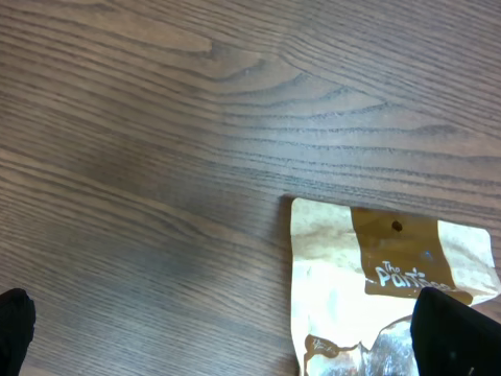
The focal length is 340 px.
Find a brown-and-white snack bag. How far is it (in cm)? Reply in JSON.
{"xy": [371, 254], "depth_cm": 24.2}
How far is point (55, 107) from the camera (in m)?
0.249
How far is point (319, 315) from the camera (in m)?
0.250
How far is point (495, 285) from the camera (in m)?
0.245
